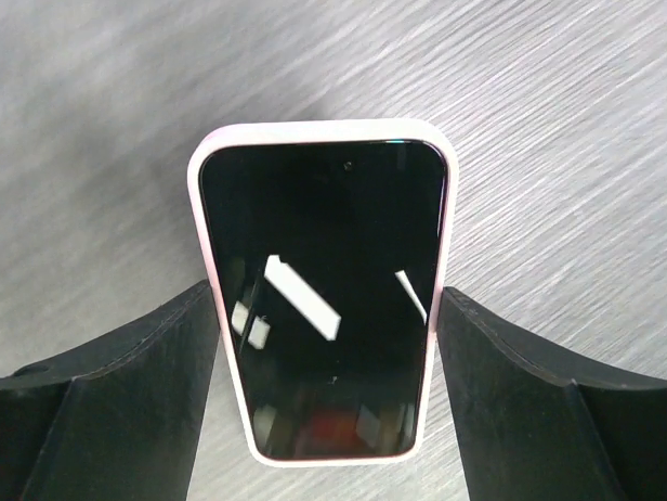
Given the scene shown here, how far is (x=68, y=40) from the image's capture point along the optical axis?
13.8cm

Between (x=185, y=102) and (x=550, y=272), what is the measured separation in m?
0.18

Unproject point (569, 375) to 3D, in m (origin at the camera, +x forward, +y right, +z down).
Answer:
(0.073, 0.041, 0.022)

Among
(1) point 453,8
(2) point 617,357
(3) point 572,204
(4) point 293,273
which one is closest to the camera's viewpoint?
(4) point 293,273

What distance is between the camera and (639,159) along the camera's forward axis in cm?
20.1

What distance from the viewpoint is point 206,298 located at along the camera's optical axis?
133 mm

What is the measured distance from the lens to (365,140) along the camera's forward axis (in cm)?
11.5

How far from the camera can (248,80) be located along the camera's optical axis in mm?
154

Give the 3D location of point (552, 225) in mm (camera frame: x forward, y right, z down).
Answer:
(200, 104, -12)

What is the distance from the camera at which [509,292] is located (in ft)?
0.67

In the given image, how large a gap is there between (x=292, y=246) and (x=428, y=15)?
10.6 centimetres

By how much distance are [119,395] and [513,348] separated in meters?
0.08

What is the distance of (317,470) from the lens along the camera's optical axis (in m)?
0.21

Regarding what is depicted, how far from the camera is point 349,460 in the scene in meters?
0.18

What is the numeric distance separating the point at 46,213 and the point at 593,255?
0.792ft

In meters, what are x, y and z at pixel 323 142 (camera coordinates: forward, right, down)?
(0.114, -0.003, -0.029)

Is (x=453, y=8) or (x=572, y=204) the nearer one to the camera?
(x=453, y=8)

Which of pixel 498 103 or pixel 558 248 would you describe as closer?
pixel 498 103

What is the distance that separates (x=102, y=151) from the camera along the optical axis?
14.9 cm

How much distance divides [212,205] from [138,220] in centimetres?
5.3

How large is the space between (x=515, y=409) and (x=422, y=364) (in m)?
0.08

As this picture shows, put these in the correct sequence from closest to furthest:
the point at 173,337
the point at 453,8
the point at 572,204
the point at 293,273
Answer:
the point at 173,337 < the point at 293,273 < the point at 453,8 < the point at 572,204

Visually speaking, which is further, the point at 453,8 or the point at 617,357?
the point at 617,357
